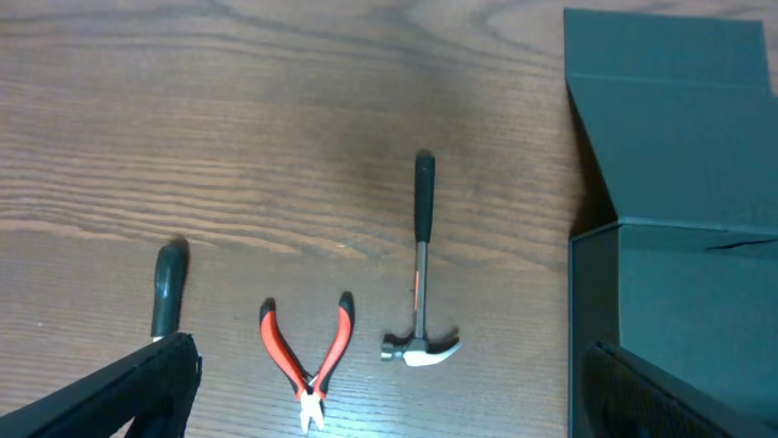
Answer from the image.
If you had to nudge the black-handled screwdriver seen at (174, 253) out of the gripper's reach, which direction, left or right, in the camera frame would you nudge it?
left
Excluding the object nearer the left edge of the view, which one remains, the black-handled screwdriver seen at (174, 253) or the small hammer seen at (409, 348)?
the small hammer
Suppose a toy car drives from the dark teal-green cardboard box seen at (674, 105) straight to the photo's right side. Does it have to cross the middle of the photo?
no
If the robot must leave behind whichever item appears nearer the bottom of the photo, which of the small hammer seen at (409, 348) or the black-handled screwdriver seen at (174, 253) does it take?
the black-handled screwdriver
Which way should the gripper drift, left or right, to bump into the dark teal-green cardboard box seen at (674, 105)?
right
